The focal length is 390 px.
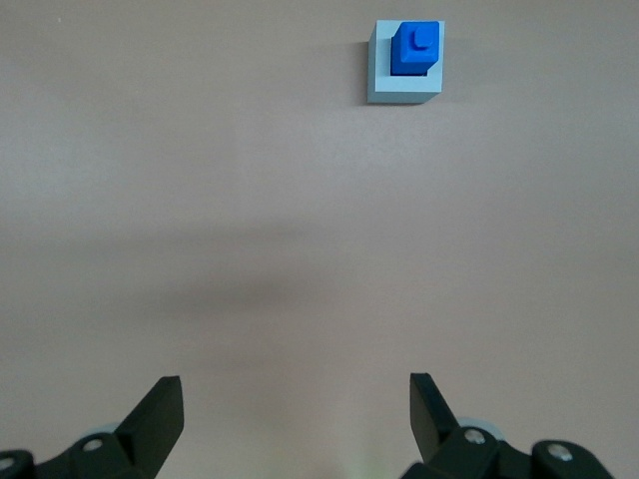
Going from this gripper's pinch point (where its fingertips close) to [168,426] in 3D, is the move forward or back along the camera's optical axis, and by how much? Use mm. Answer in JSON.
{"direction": "back", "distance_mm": 24}

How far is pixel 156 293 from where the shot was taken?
61.5 cm

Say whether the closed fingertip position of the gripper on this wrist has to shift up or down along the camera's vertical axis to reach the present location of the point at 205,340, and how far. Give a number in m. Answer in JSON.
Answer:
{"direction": "down", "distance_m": 0.111}

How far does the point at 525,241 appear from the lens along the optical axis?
0.614 m

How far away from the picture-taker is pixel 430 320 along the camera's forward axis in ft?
2.061

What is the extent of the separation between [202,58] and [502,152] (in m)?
0.481

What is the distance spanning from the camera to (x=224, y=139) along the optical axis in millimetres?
588

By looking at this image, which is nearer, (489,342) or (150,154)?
(150,154)

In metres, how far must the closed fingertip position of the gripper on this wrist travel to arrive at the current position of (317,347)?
0.491

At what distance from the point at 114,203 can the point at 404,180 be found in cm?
45.4

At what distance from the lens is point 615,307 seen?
631 millimetres

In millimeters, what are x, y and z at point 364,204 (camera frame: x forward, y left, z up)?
(603, -64, 56)

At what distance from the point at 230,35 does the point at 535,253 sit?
22.98 inches

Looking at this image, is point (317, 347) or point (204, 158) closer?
point (204, 158)

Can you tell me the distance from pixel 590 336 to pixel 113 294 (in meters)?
0.789

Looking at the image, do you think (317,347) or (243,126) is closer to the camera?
(243,126)

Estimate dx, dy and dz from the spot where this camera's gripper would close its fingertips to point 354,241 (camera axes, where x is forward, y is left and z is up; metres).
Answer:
(0.454, -0.059, 0.050)

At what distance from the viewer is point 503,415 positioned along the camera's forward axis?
2.153 feet

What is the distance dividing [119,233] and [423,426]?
60.2cm

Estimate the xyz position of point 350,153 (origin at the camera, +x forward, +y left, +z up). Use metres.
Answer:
(0.593, -0.042, 0.134)

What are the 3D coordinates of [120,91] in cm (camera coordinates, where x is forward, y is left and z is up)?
(57.6, 30.7, 22.5)

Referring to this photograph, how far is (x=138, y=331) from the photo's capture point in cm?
62.2

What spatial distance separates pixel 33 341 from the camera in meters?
0.623

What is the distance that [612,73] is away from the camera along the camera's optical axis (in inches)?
23.01

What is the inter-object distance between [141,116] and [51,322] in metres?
0.365
